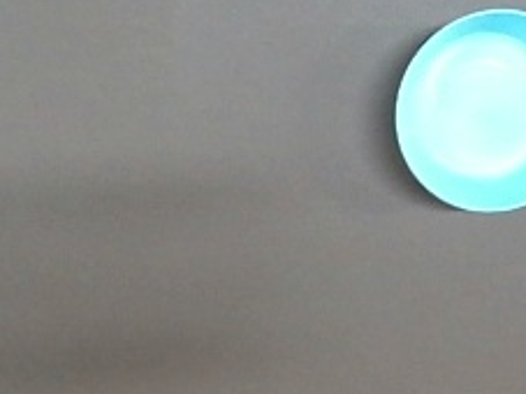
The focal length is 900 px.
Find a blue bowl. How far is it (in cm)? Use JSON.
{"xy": [499, 112], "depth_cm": 57.6}
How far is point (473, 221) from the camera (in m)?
0.599
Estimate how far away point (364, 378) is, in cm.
63.5
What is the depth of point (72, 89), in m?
0.583
